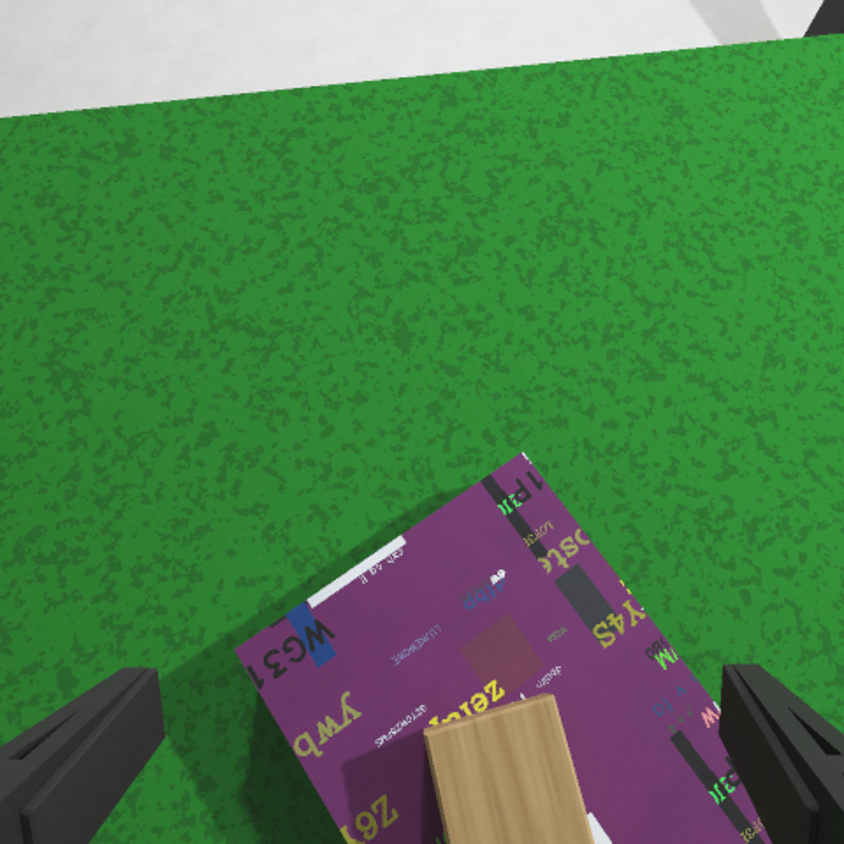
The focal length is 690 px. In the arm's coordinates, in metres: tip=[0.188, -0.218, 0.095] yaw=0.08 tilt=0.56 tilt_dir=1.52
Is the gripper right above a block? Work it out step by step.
Block: at (507, 776)
Where the gripper would land: (440, 687)
Offset right in the picture ~ 0.022 m
Offset up in the picture ~ -0.026 m
Picture right, in the arm's axes = (cos(yaw), sin(yaw)) = (cos(0.08), sin(0.08)) = (0.997, 0.080)
Picture up, in the arm's axes = (-sin(yaw), cos(yaw)) = (-0.080, 0.997)
Move = offset right * picture right + offset up * picture up = 0.022 * (0.997, 0.080) + (-0.026) * (-0.080, 0.997) = (0.024, -0.024) m
Target = tip + move = (0.188, -0.218) + (0.024, -0.024) = (0.212, -0.242) m
Distance to move = sqrt(0.024**2 + (-0.024)**2) = 0.034 m
Lined up (within 0.02 m)? 0.034 >= 0.02, so no
